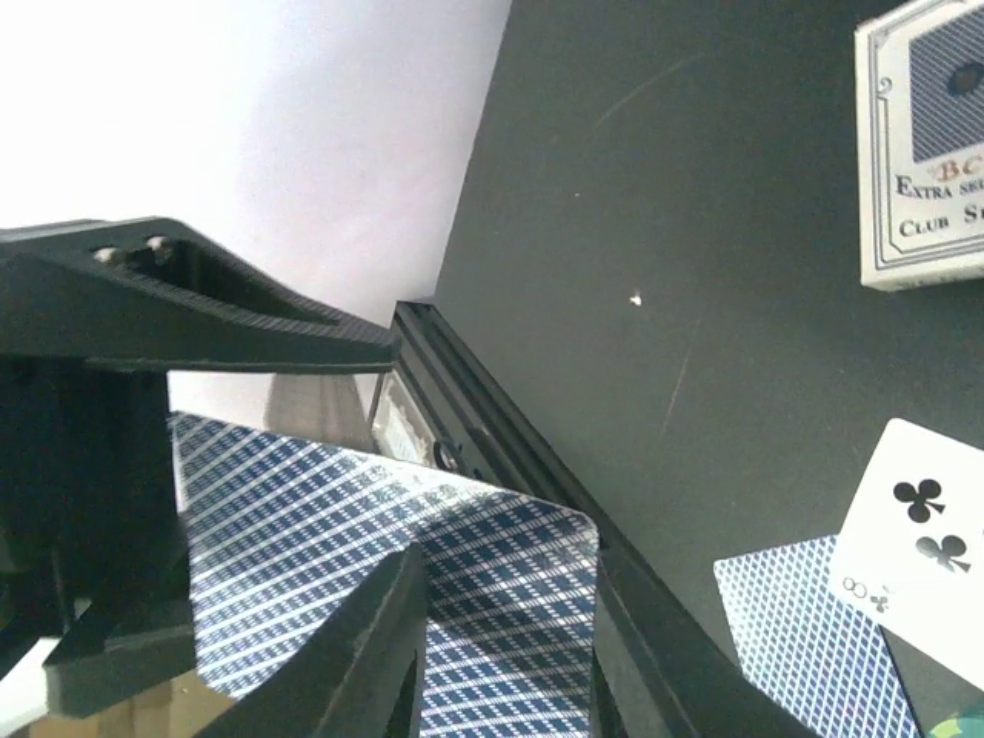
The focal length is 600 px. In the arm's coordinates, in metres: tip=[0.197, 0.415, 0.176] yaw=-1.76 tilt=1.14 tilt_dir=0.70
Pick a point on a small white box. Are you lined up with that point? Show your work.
Small white box: at (920, 54)
Where the gripper would land if lowered straight down: (507, 579)
Error right in the picture ≈ 0.006 m
Error up in the picture ≈ 0.143 m
Picture right, in the arm's axes = (cos(yaw), sin(yaw)) = (cos(-1.76), sin(-1.76)) = (-0.188, -0.982)
Picture up, in the arm's axes = (-sin(yaw), cos(yaw)) = (0.982, -0.188)
Move = error right × picture right + error up × picture up = 0.006 × (-0.188, -0.982) + 0.143 × (0.982, -0.188) = (0.139, -0.033) m
New position = tip + move = (0.197, 0.415) + (0.139, -0.033) = (0.336, 0.382) m
Length of the move = √(0.139² + (-0.033)²) = 0.143 m
Lined up (within 0.02 m)? 0.143 ≥ 0.02, so no
